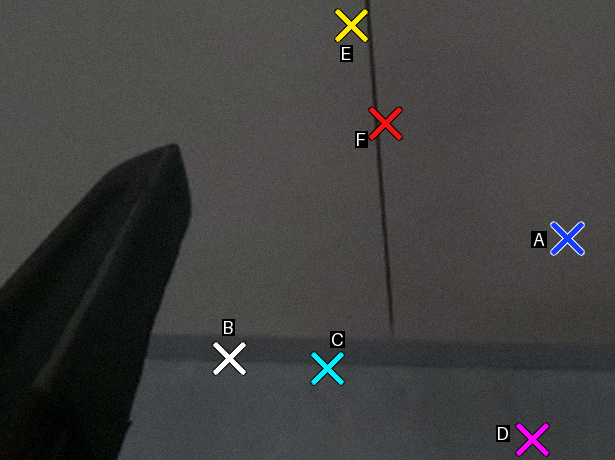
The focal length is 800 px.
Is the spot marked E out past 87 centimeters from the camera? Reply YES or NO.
NO.

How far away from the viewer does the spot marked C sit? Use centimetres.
About 87.1 centimeters.

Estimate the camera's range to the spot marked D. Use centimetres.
About 77.5 centimeters.

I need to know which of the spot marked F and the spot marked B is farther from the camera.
The spot marked B.

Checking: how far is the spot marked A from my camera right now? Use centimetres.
About 62.5 centimeters.

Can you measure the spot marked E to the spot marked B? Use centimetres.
About 46.8 centimeters.

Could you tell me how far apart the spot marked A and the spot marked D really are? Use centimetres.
About 25.0 centimeters.

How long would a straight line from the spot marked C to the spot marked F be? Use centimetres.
About 37.4 centimeters.

